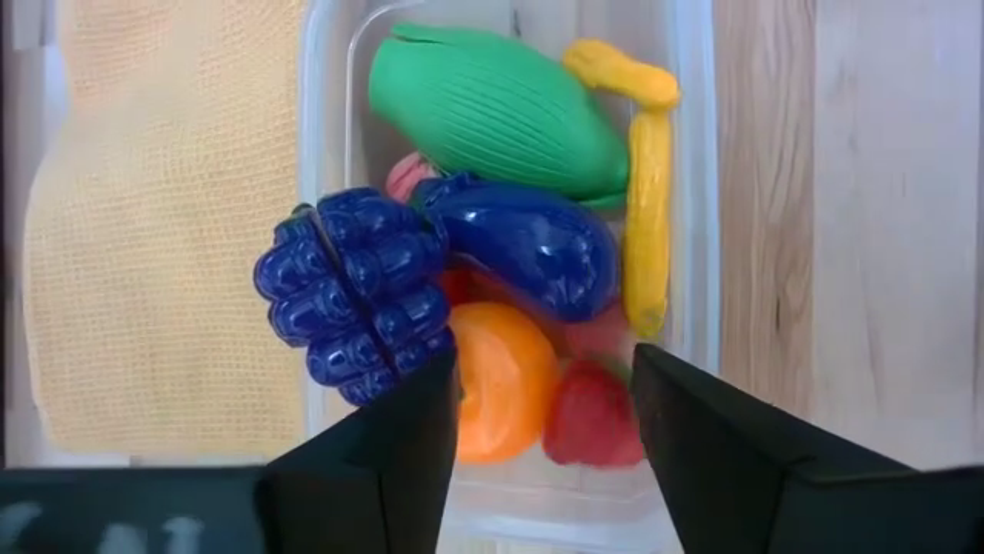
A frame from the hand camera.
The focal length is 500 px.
### Pushing the yellow banana leftward: does that bring it nearer the image centre?
Yes

### After spinning the image half a turn, is the yellow banana on the right-hand side?
No

